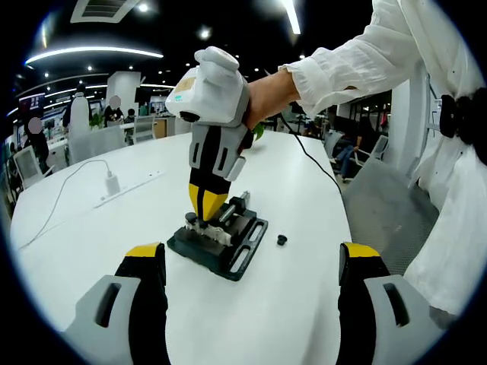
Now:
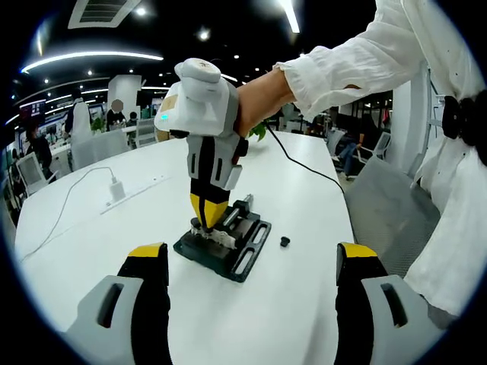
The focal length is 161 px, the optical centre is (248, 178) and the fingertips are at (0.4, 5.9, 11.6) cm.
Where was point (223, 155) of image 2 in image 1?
[229, 145]
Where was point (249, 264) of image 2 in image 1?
[244, 262]
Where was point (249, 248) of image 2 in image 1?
[245, 245]
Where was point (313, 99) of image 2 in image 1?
[317, 100]
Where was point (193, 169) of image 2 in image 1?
[195, 158]
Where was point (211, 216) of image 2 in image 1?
[209, 208]
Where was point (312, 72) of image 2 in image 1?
[316, 74]
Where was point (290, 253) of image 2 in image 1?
[287, 252]
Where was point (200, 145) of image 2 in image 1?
[205, 134]
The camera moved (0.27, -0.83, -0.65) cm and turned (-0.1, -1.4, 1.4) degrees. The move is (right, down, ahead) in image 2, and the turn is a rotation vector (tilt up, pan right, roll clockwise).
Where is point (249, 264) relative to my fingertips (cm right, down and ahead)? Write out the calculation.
Same point in image 1: (244, 262)
Lens distortion: small
Without the rotation = (244, 262) rotated by (0.1, 1.4, -1.4) degrees = (250, 262)
Parallax in y = 262 − 264 = -2 px, too small to triangulate
Depth by eye ≈ 23.6 cm
Right of the camera ≈ 0.1 cm
Down from the camera ≈ 14.0 cm
Offset = (right, down, depth) − fingertips = (0.1, 14.0, 23.6) − (0.4, 5.9, 11.6) = (-0.3, 8.1, 12.0) cm
Between the fingers? no
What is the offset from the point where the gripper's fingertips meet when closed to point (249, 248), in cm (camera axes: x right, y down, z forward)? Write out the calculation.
Same point in image 1: (245, 245)
Lens distortion: small
Without the rotation = (245, 245) rotated by (0.1, 1.4, -1.4) degrees = (251, 245)
Parallax in y = 245 − 248 = -3 px, too small to triangulate
Depth by eye ≈ 26.6 cm
Right of the camera ≈ 0.1 cm
Down from the camera ≈ 12.4 cm
Offset = (right, down, depth) − fingertips = (0.1, 12.4, 26.6) − (0.4, 5.9, 11.6) = (-0.3, 6.5, 15.0) cm
Between the fingers? no
